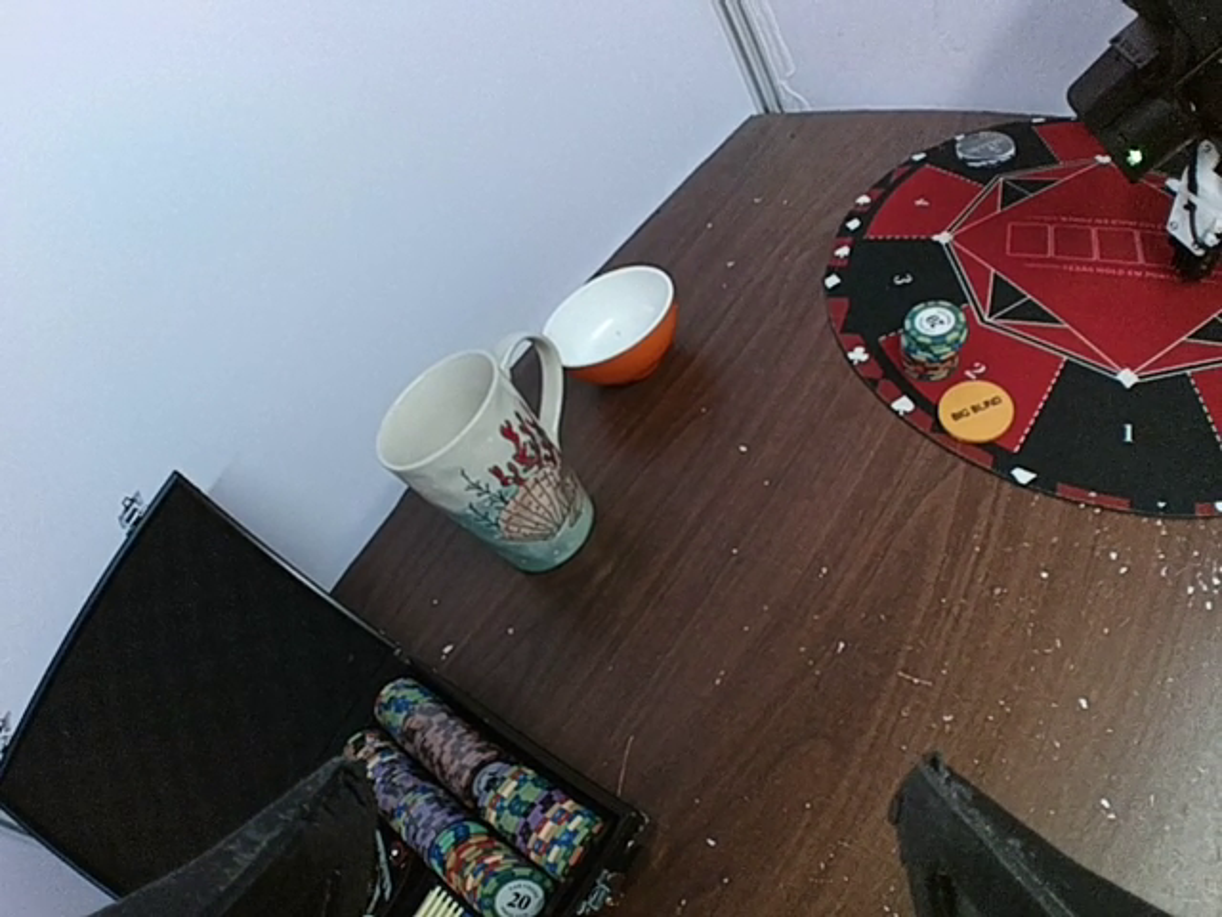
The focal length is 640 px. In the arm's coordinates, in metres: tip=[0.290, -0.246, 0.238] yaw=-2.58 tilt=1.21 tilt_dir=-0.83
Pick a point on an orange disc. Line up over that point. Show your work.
Orange disc: at (974, 409)
Spot straight below the gripper: (845, 886)
Offset right in the image ≈ 0.132 m
Offset up in the image ≈ 0.249 m
Image right, in the arm's axes = (cos(yaw), sin(yaw)) = (cos(-2.58), sin(-2.58)) = (-0.846, -0.533)
Image up, in the arm's axes = (-sin(yaw), cos(yaw)) = (0.533, -0.846)
Move = offset right * image right + offset up * image up = 0.132 * (-0.846, -0.533) + 0.249 * (0.533, -0.846) = (0.021, -0.281) m
Goal = tip + move = (0.290, -0.246) + (0.021, -0.281) = (0.311, -0.527) m
Length of the move = sqrt(0.021^2 + (-0.281)^2) = 0.282 m
Lined up already (within 0.02 m)? 0.282 >= 0.02, so no
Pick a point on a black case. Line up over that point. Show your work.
Black case: at (210, 677)
Spot straight below the gripper: (845, 886)
Offset right in the image ≈ -0.363 m
Offset up in the image ≈ 0.111 m
Image right, in the arm's axes = (cos(yaw), sin(yaw)) = (cos(-2.58), sin(-2.58)) = (-0.846, -0.533)
Image up, in the arm's axes = (-sin(yaw), cos(yaw)) = (0.533, -0.846)
Move = offset right * image right + offset up * image up = -0.363 * (-0.846, -0.533) + 0.111 * (0.533, -0.846) = (0.366, 0.100) m
Goal = tip + move = (0.290, -0.246) + (0.366, 0.100) = (0.656, -0.146) m
Length of the move = sqrt(0.366^2 + 0.100^2) = 0.379 m
Lined up already (within 0.02 m)? 0.379 >= 0.02, so no
